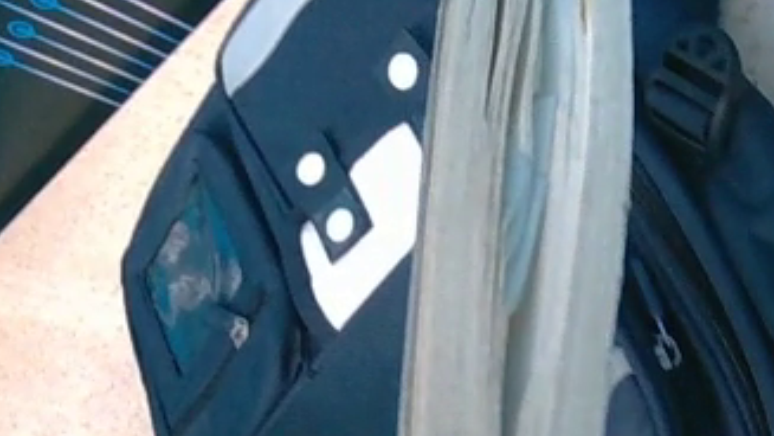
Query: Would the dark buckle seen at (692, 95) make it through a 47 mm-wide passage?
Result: yes
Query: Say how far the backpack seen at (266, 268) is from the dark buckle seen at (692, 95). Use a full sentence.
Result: The straight-line distance between the backpack seen at (266, 268) and the dark buckle seen at (692, 95) is 21.6 cm.
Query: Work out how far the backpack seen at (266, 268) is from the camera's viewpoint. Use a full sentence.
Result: The camera is separated from the backpack seen at (266, 268) by 42.3 cm.
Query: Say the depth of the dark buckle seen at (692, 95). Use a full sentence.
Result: The range from the camera to the dark buckle seen at (692, 95) is 29.1 cm.
